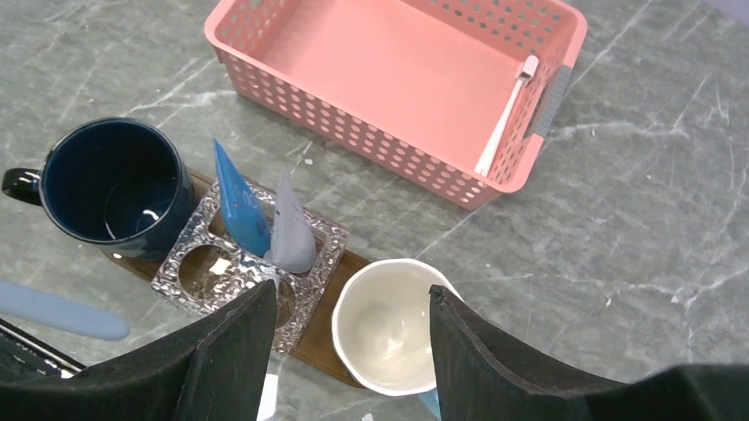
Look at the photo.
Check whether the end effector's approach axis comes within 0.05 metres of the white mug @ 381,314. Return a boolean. False
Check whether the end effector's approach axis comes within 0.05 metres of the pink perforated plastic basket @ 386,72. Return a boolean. False
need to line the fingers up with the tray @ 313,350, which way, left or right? Left
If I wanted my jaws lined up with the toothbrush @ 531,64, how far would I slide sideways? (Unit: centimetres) Right by 17.9 centimetres
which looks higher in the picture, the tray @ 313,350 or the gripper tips The gripper tips
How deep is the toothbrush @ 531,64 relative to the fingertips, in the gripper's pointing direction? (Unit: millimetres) Roughly 356 millimetres
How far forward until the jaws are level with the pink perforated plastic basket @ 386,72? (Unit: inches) Roughly 13.7 inches
